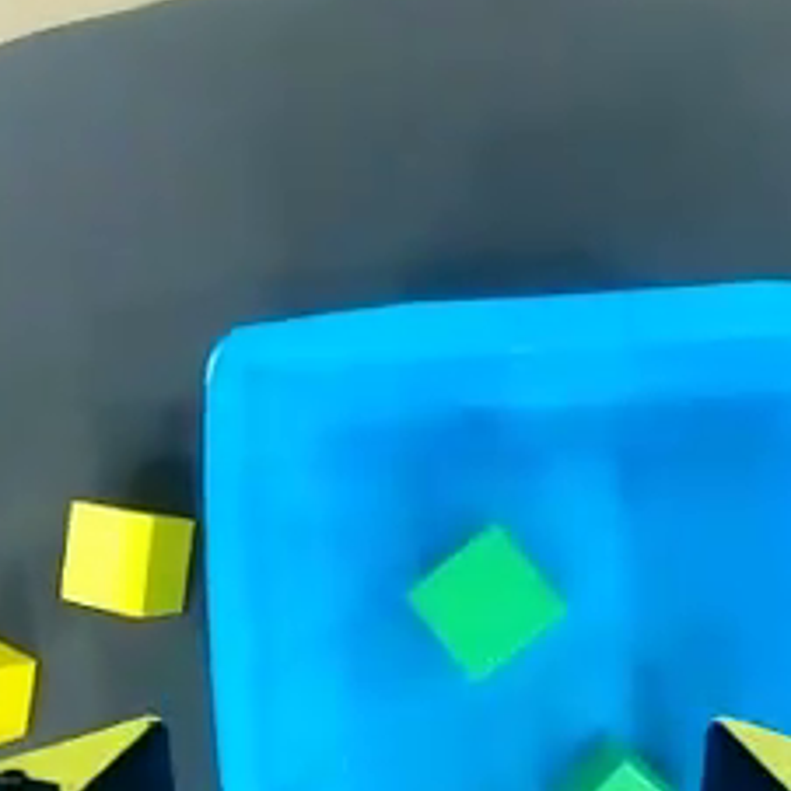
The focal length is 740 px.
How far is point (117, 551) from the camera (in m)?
0.197
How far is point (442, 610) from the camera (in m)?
0.179
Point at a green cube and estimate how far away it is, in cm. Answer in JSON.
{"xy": [484, 600], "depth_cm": 17.9}
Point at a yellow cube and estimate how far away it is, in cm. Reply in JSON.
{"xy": [127, 565], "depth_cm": 19.6}
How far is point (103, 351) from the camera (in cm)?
23.6
